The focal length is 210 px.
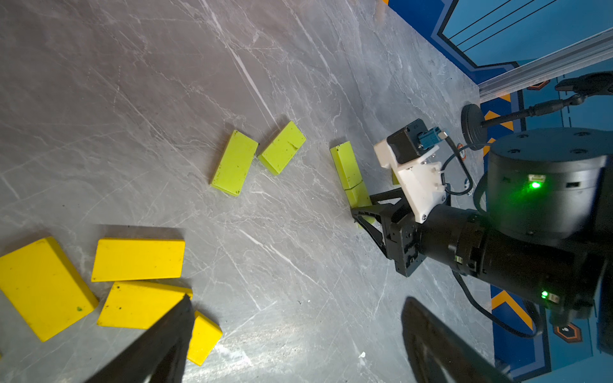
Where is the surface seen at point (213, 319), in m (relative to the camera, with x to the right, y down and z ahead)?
(-0.085, 0.122, 0.212)

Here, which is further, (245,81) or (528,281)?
(245,81)

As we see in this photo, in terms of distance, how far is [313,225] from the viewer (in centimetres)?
28.3

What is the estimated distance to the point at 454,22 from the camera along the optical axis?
472 mm

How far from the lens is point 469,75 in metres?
0.625

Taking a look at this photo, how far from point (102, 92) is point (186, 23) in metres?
0.106

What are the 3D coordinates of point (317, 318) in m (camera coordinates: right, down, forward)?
(0.023, 0.156, 0.274)

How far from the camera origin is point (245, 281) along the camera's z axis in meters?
0.231

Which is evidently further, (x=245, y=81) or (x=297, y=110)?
(x=297, y=110)

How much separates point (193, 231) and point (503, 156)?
267mm

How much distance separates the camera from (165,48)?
212 mm

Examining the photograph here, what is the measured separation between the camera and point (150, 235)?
19.2cm

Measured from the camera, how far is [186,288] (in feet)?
0.664

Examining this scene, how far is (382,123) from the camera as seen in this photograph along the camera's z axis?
0.379 metres

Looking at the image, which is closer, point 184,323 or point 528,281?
point 184,323

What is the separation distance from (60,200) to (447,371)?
257mm

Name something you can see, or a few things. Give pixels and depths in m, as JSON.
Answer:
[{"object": "grey marble table", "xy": [99, 83], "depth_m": 0.183}, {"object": "flat green brick", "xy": [235, 162], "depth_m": 0.223}]

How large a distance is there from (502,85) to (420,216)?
66.1 cm
